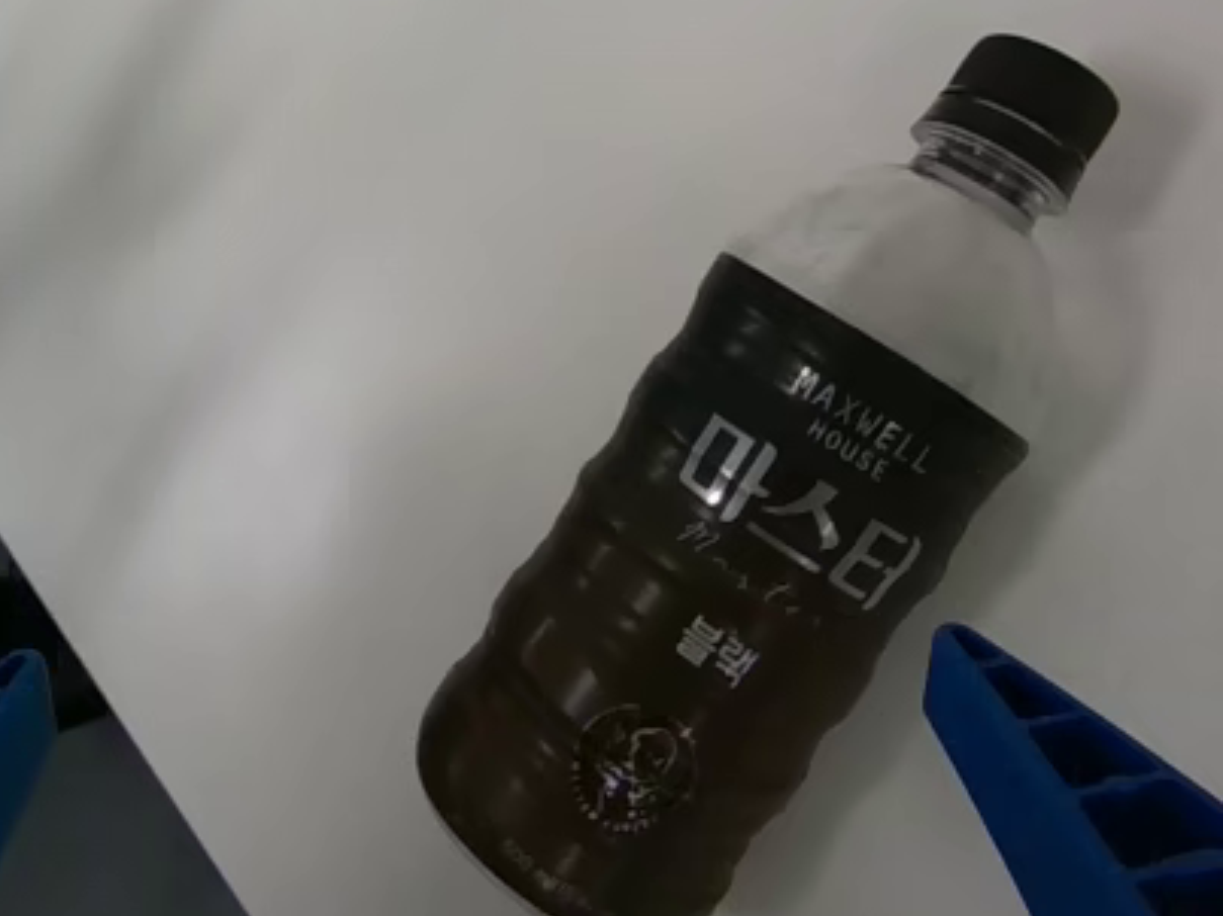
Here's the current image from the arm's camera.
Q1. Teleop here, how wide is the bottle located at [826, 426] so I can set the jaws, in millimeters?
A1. 65

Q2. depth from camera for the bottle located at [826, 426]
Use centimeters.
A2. 20.5

